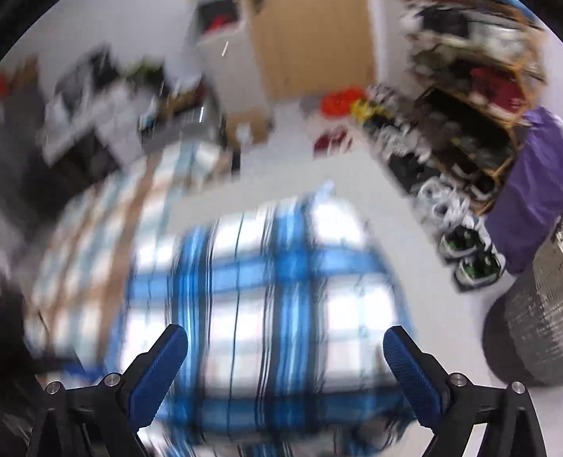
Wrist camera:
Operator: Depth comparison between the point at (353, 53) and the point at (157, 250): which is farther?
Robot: the point at (353, 53)
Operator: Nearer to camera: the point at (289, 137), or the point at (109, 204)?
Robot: the point at (109, 204)
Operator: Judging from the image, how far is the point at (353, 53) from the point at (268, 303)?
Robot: 197.8 centimeters
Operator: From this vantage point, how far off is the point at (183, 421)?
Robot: 14.5 centimeters
